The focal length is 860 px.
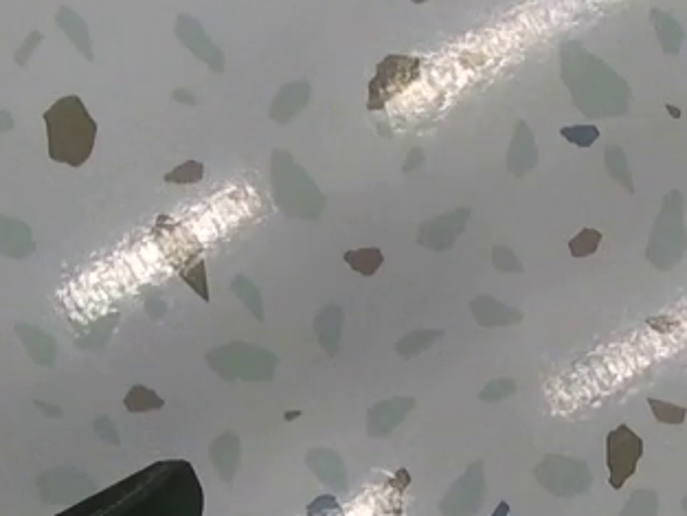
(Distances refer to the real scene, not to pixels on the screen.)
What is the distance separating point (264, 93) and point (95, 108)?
4.7 cm

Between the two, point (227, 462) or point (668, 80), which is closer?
point (668, 80)

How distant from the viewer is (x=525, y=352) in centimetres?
25.5

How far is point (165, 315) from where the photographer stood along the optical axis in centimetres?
26.2

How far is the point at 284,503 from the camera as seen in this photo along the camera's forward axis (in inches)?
10.45

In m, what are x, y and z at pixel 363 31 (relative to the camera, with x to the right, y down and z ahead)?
(0.006, -0.063, 0.249)

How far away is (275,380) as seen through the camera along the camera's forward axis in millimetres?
262

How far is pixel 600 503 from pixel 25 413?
17.7 centimetres

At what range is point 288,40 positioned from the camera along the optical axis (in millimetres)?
251

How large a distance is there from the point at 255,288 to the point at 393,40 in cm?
8.2

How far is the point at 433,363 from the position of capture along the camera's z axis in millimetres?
257

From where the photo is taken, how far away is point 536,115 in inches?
9.75

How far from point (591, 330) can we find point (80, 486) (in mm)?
162

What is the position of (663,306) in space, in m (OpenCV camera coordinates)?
(0.098, 0.014, 0.250)

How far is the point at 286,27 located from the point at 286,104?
0.021m

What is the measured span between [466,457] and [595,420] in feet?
0.138

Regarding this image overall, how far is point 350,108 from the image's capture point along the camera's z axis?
25.2 cm

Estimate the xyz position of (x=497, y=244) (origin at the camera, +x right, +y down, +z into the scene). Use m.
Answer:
(0.046, -0.004, 0.252)

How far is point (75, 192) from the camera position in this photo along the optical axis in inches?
10.24
